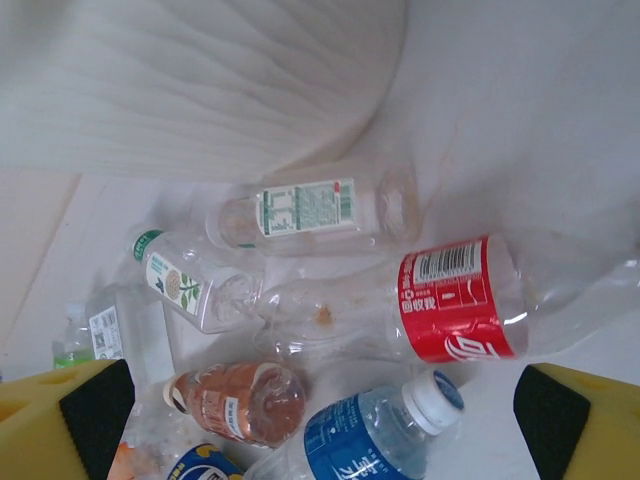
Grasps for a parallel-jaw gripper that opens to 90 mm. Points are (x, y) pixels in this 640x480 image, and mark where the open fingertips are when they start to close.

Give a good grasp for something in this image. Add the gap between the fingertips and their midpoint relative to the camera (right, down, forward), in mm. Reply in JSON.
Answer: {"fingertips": [[421, 229], [480, 378]], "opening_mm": 83, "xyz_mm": [71, 33, 211]}

